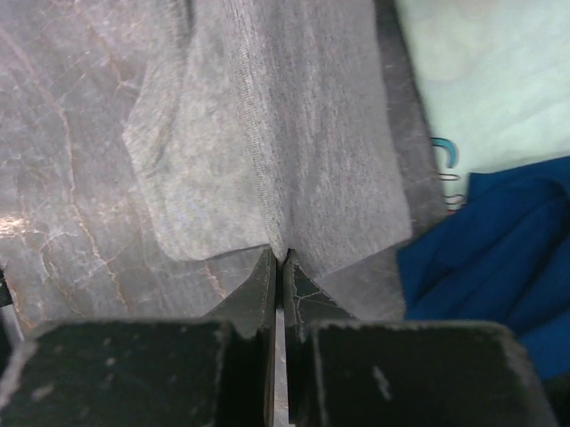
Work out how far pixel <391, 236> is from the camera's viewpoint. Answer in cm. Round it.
about 21 cm
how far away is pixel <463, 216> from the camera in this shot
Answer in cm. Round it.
about 22 cm
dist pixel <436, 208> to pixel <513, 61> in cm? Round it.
about 10 cm
